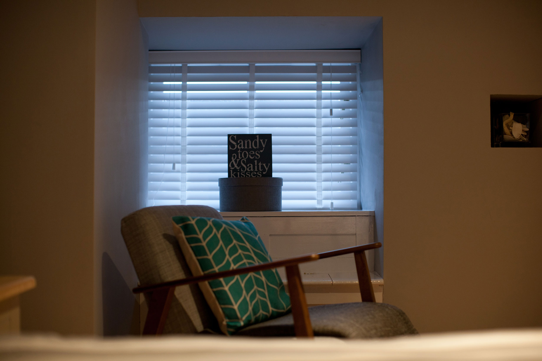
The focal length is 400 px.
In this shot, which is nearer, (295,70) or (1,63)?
(1,63)

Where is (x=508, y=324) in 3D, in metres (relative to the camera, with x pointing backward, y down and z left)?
(-2.17, 0.78, -1.28)

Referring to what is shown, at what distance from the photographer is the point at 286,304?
1.60 m

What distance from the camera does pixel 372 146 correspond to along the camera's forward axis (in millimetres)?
2408

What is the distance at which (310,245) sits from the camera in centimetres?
240

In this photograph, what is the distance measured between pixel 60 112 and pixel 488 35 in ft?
7.29

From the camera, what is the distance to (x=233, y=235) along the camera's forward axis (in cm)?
160

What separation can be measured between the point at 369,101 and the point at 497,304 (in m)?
1.36

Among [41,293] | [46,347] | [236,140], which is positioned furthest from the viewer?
[236,140]

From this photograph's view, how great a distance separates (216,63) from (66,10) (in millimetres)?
1186

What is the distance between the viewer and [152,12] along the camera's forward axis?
2266 millimetres

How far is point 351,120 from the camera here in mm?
2740

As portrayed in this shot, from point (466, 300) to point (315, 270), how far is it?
836 mm

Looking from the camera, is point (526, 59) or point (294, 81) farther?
point (294, 81)

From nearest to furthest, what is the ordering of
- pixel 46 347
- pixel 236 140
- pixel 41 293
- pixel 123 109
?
pixel 46 347 < pixel 41 293 < pixel 123 109 < pixel 236 140

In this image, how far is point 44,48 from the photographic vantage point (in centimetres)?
162

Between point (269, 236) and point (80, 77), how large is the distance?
4.31ft

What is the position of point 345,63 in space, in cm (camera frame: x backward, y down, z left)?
(-275, -80, -51)

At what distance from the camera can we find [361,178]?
269 centimetres

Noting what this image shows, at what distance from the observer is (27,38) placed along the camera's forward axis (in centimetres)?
161

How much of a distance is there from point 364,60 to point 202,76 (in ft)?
3.59

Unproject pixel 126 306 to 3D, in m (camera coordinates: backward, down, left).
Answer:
(-2.01, 0.63, 0.72)

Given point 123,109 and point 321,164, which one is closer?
point 123,109
